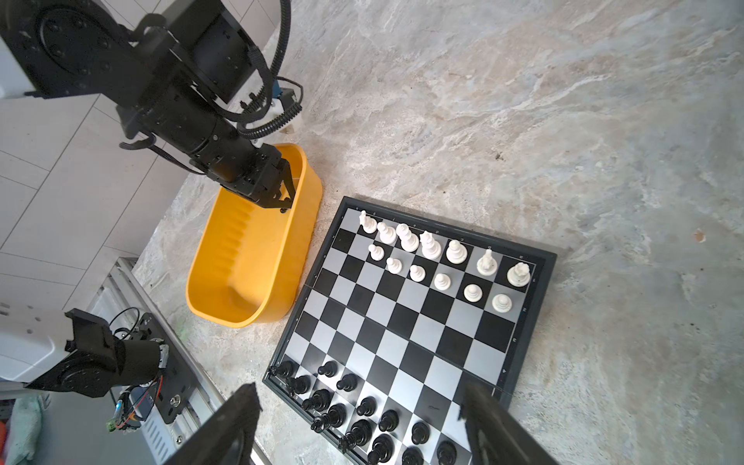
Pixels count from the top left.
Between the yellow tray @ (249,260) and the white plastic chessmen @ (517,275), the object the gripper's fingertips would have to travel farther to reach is the yellow tray.
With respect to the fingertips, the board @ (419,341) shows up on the right side of the frame.
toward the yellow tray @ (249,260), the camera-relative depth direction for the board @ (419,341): farther
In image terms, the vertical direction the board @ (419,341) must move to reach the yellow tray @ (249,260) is up.
